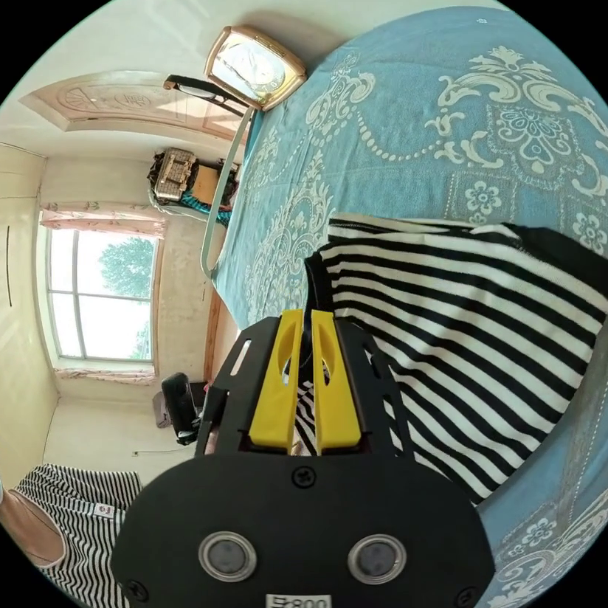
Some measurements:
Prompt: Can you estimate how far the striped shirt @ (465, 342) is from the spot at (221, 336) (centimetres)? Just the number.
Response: 314.8

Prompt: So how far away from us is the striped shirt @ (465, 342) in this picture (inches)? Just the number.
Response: 4.8

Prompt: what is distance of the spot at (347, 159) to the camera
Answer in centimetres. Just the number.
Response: 27.0

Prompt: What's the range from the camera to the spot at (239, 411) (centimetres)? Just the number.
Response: 6.3

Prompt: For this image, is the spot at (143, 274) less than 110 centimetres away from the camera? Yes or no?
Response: No.

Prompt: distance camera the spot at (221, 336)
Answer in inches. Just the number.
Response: 115.4

